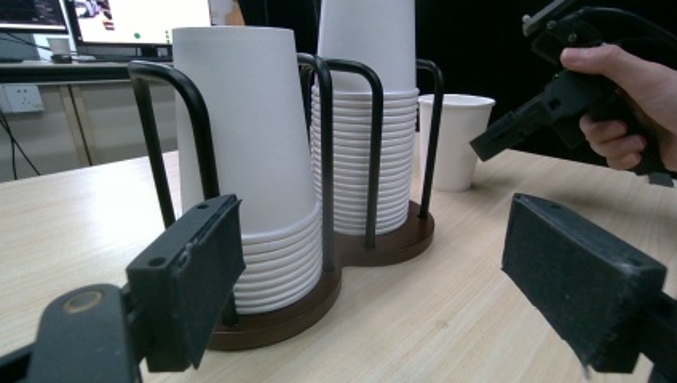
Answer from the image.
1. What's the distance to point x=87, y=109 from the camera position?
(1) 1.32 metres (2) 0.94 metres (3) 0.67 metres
1
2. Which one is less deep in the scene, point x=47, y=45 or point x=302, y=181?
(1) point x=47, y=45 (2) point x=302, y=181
2
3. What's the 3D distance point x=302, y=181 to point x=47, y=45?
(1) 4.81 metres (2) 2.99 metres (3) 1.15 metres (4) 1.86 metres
4
